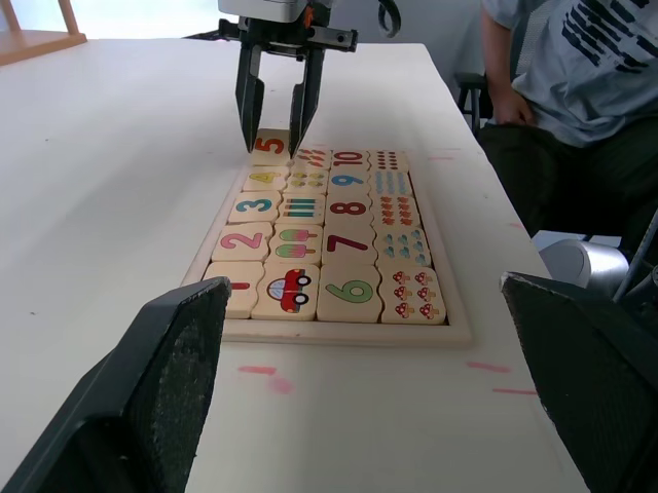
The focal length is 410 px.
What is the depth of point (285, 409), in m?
0.142
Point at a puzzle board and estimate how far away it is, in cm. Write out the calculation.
Location: (323, 243)
Edge pixels: (208, 234), (441, 241)
Apparent size = sqrt((441 - 208)^2 + (241 - 234)^2) = 233 px
Physical size ≈ 12.9 cm
Depth = focal length * physical size / apparent size = 410 * 12.9 / 233 = 22.7 cm
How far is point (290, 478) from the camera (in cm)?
12.3
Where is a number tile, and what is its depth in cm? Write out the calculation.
Location: (348, 298)
Edge pixels: (318, 292), (377, 294)
Apparent size = sqrt((377 - 318)^2 + (294 - 292)^2) = 59 px
Physical size ≈ 2.7 cm
Depth = focal length * physical size / apparent size = 410 * 2.7 / 59 = 18.8 cm
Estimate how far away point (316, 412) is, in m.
0.141
